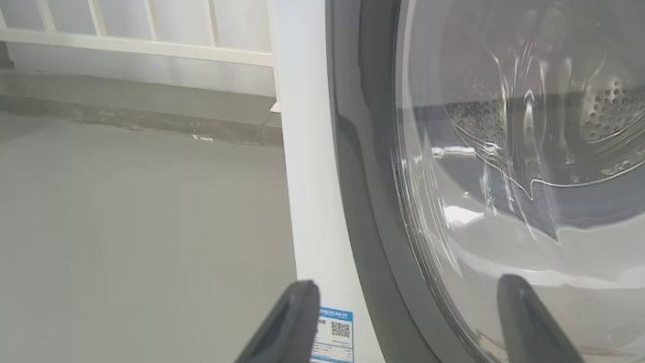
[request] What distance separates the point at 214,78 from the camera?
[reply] 1.37 metres
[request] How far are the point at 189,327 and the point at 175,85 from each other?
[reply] 0.88 metres
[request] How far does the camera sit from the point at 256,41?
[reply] 1.24 metres
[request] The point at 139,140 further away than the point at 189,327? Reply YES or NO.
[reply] YES
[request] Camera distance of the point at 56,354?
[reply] 0.70 metres
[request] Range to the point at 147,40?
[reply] 1.33 metres
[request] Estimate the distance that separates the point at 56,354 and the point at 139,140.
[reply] 0.74 metres
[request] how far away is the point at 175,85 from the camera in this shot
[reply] 1.42 metres
